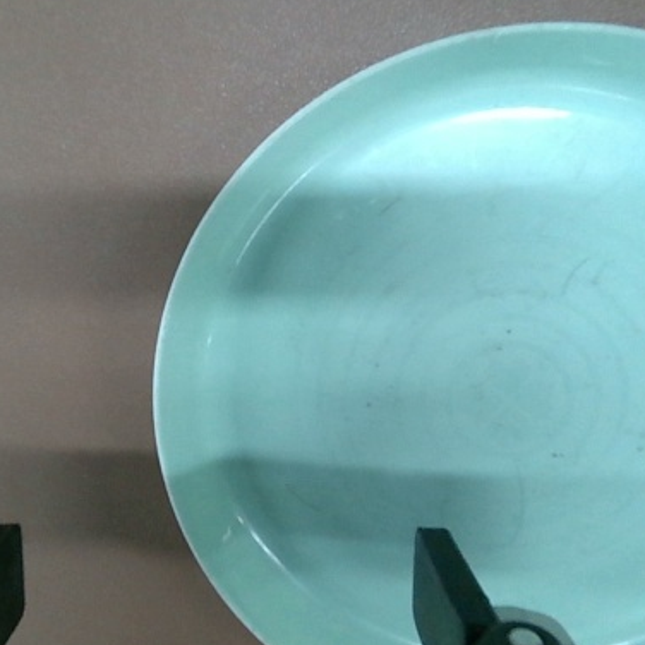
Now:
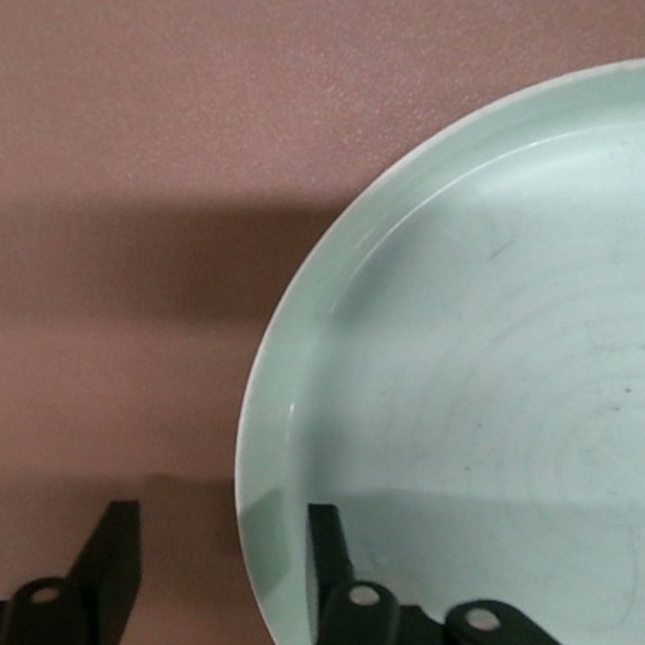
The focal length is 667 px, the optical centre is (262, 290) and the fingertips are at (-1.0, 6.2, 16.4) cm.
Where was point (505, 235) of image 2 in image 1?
[393, 192]
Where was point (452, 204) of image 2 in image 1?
[343, 165]
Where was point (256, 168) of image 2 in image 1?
[172, 137]
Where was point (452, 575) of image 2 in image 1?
[362, 504]
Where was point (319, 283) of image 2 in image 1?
[224, 242]
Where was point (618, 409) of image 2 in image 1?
[500, 348]
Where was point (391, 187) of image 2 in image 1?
[284, 150]
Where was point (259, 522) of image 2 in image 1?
[189, 486]
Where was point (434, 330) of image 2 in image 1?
[333, 280]
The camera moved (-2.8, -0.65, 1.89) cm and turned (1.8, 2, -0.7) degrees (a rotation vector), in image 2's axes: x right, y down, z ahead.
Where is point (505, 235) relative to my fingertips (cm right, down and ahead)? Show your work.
Same point in image 1: (393, 192)
Lens distortion: small
With the camera's turn undone = (393, 192) rotated by (-1.8, -2, 0.7) degrees = (370, 215)
Parallax in x = 370 − 505 = -135 px
Pixels from centre = 370 − 262 = 108 px
Depth = (focal length × move right − pixels from centre × move ahead) / parallax = (667 × (-2.8) − 108 × 1.89) / (-135) = (-1867.6 − 204.12) / (-135) = -2071.72 / (-135) = 15.3 cm
Right of the camera = (x − centre x) × depth / focal length = (505 − 262) × 15.3 / 667 = 5.6 cm
Down from the camera = (y − centre y) × depth / focal length = (235 − 290) × 15.3 / 667 = -1.3 cm
Offset = (right, down, depth) − fingertips = (5.6, -1.3, 15.3) − (-1.0, 6.2, 16.4) = (6.6, -7.5, -1.1) cm
If I closed now, would that point be between the fingertips? no
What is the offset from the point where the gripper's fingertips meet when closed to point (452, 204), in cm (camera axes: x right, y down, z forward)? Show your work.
Same point in image 1: (343, 165)
Lens distortion: small
With the camera's turn undone = (343, 165) rotated by (-1.8, -2, 0.7) degrees = (320, 188)
Parallax in x = 320 − 452 = -132 px
Pixels from centre = 320 − 262 = 58 px
Depth = (focal length × move right − pixels from centre × move ahead) / parallax = (667 × (-2.8) − 58 × 1.89) / (-132) = (-1867.6 − 109.62) / (-132) = -1977.22 / (-132) = 15.0 cm
Right of the camera = (x − centre x) × depth / focal length = (452 − 262) × 15.0 / 667 = 4.3 cm
Down from the camera = (y − centre y) × depth / focal length = (204 − 290) × 15.0 / 667 = -1.9 cm
Offset = (right, down, depth) − fingertips = (4.3, -1.9, 15.0) − (-1.0, 6.2, 16.4) = (5.3, -8.1, -1.4) cm
If I closed now, would that point be between the fingertips? no
